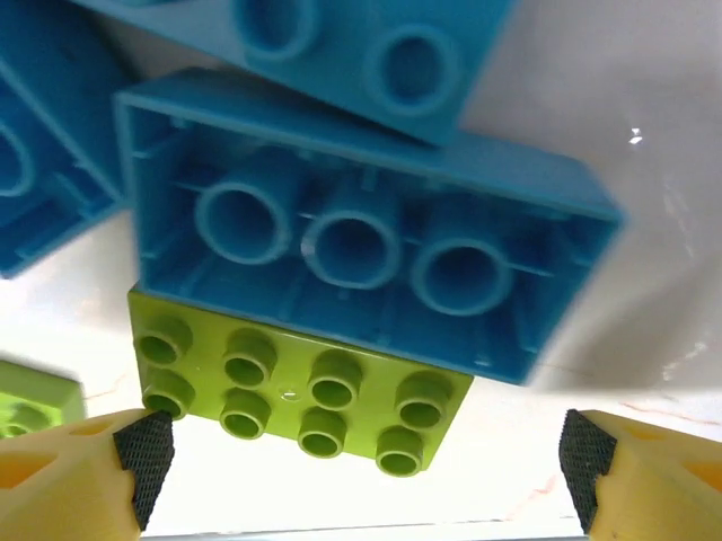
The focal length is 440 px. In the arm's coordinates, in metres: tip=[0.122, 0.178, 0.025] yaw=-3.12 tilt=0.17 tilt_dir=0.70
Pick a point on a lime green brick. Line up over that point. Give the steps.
Lime green brick: pixel (334, 397)
Where the gripper would land: (365, 424)
Offset right in the picture ≈ -0.006 m
Offset up in the picture ≈ 0.010 m
Picture right, in the arm's axes = (cos(yaw), sin(yaw)) = (cos(-3.12), sin(-3.12)) = (-1.000, -0.022)
Picture up, in the arm's axes = (-sin(yaw), cos(yaw)) = (0.022, -1.000)
Move = offset right * picture right + offset up * picture up = -0.006 * (-1.000, -0.022) + 0.010 * (0.022, -1.000) = (0.006, -0.010) m
New position = tip + move = (0.122, 0.178) + (0.006, -0.010) = (0.128, 0.168) m
Length of the move = sqrt(0.006^2 + (-0.010)^2) = 0.012 m
Lined up before the move (within 0.02 m)? 0.012 < 0.02, so yes
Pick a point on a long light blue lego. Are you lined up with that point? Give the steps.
Long light blue lego: pixel (297, 216)
Where the gripper would land: (365, 424)
Offset right in the picture ≈ -0.010 m
Offset up in the picture ≈ 0.049 m
Picture right, in the arm's axes = (cos(yaw), sin(yaw)) = (cos(-3.12), sin(-3.12)) = (-1.000, -0.022)
Picture up, in the arm's axes = (-sin(yaw), cos(yaw)) = (0.022, -1.000)
Move = offset right * picture right + offset up * picture up = -0.010 * (-1.000, -0.022) + 0.049 * (0.022, -1.000) = (0.011, -0.049) m
New position = tip + move = (0.122, 0.178) + (0.011, -0.049) = (0.133, 0.129) m
Length of the move = sqrt(0.011^2 + (-0.049)^2) = 0.050 m
Lined up (within 0.02 m)? 0.050 >= 0.02, so no
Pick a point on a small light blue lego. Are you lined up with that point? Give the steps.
Small light blue lego: pixel (61, 185)
Where the gripper would land: (365, 424)
Offset right in the picture ≈ -0.047 m
Offset up in the picture ≈ 0.053 m
Picture right, in the arm's axes = (cos(yaw), sin(yaw)) = (cos(-3.12), sin(-3.12)) = (-1.000, -0.022)
Picture up, in the arm's axes = (-sin(yaw), cos(yaw)) = (0.022, -1.000)
Move = offset right * picture right + offset up * picture up = -0.047 * (-1.000, -0.022) + 0.053 * (0.022, -1.000) = (0.048, -0.052) m
New position = tip + move = (0.122, 0.178) + (0.048, -0.052) = (0.170, 0.126) m
Length of the move = sqrt(0.048^2 + (-0.052)^2) = 0.071 m
Lined up (within 0.02 m)? 0.071 >= 0.02, so no
